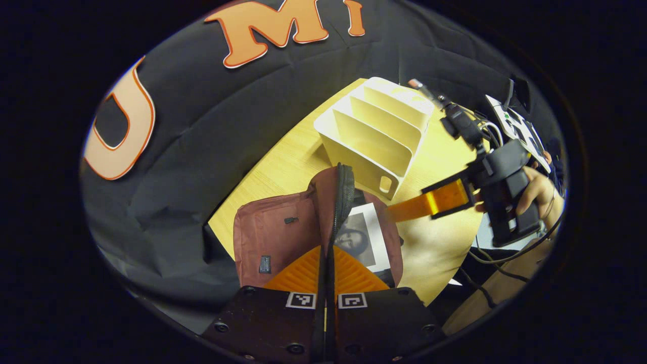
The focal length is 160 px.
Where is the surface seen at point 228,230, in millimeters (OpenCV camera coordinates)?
(-336, 183, 486)

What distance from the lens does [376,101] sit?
45.8 cm

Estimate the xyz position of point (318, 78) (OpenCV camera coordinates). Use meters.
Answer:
(-0.017, -0.467, 0.495)

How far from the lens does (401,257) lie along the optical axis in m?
0.298

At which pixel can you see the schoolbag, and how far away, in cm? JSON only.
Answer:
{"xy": [273, 237], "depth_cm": 35.9}

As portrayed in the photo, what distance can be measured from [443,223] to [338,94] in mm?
771

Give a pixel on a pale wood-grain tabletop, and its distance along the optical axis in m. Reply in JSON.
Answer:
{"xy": [298, 156], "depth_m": 0.571}

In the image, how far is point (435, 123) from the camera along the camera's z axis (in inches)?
20.34

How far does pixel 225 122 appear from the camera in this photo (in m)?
0.360

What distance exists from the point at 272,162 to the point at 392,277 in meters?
0.565

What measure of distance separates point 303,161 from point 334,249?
461mm

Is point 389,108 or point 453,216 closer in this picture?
point 453,216

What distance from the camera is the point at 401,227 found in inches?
14.67

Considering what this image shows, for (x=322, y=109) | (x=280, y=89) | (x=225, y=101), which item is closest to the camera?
(x=225, y=101)

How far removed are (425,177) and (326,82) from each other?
1.875 ft

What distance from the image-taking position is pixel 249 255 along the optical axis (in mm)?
335

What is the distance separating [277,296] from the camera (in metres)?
0.065

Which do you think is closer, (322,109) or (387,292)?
(387,292)

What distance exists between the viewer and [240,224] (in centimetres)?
37.3
